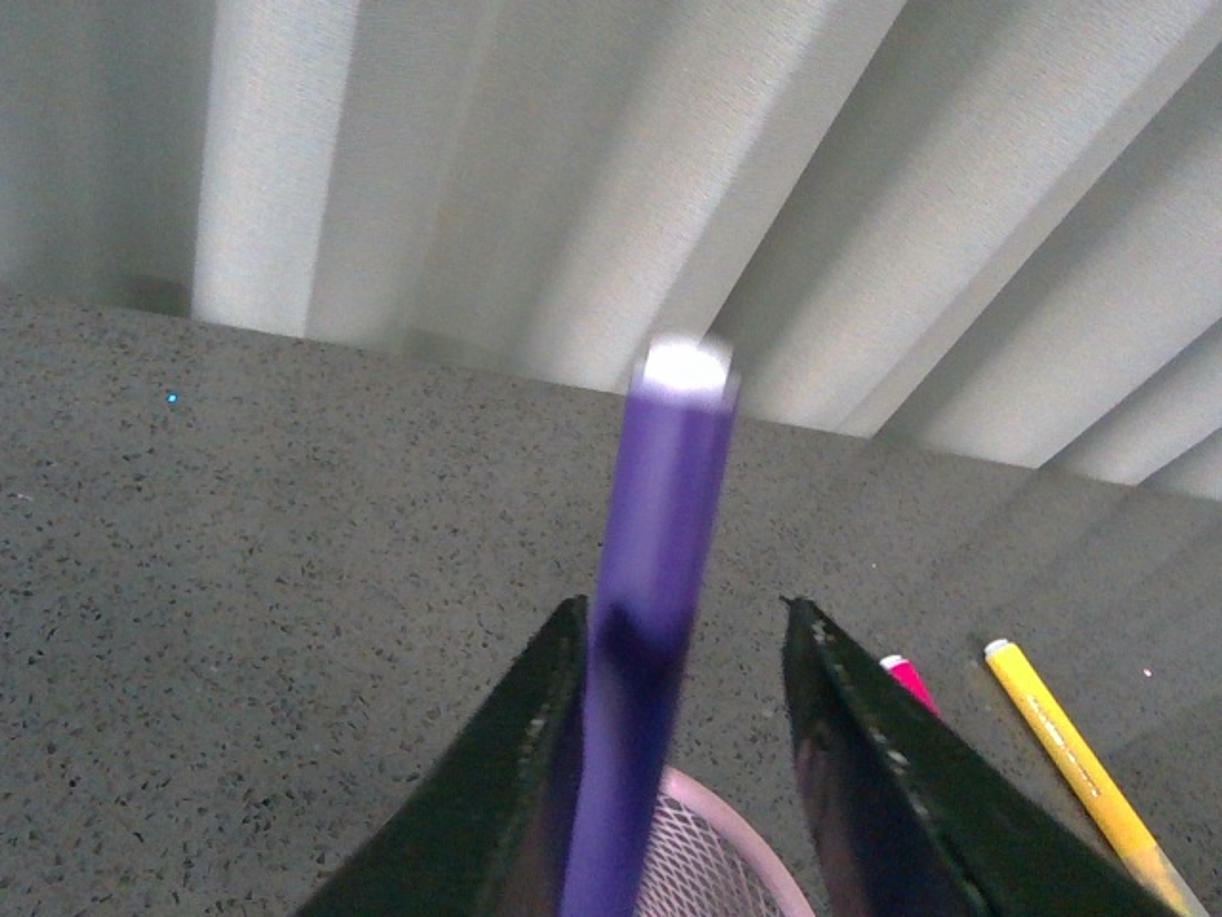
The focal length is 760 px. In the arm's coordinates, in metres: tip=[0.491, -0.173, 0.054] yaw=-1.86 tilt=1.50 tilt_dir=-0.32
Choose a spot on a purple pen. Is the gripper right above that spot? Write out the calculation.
Purple pen: at (684, 390)
Spot straight below the gripper: (678, 629)
Error right in the image ≈ -0.014 m
Error up in the image ≈ 0.004 m
Image right, in the arm's axes = (cos(yaw), sin(yaw)) = (cos(-1.86), sin(-1.86)) = (-0.285, -0.958)
Image up, in the arm's axes = (-sin(yaw), cos(yaw)) = (0.958, -0.285)
Move = error right * image right + error up * image up = -0.014 * (-0.285, -0.958) + 0.004 * (0.958, -0.285) = (0.008, 0.012) m
New position = tip + move = (0.491, -0.173) + (0.008, 0.012) = (0.499, -0.161) m
Length of the move = sqrt(0.008^2 + 0.012^2) = 0.014 m
Lined up (within 0.02 m)? 0.014 < 0.02, so yes
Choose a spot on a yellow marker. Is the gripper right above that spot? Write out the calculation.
Yellow marker: at (1127, 831)
Spot straight below the gripper: (678, 629)
Error right in the image ≈ 0.290 m
Error up in the image ≈ 0.109 m, ignoring height (the point only appears below the landing spot because of the viewpoint)
Image right, in the arm's axes = (cos(yaw), sin(yaw)) = (cos(-1.86), sin(-1.86)) = (-0.285, -0.958)
Image up, in the arm's axes = (-sin(yaw), cos(yaw)) = (0.958, -0.285)
Move = error right * image right + error up * image up = 0.290 * (-0.285, -0.958) + 0.109 * (0.958, -0.285) = (0.022, -0.309) m
New position = tip + move = (0.491, -0.173) + (0.022, -0.309) = (0.513, -0.482) m
Length of the move = sqrt(0.022^2 + (-0.309)^2) = 0.310 m
Lined up (within 0.02 m)? 0.310 >= 0.02, so no
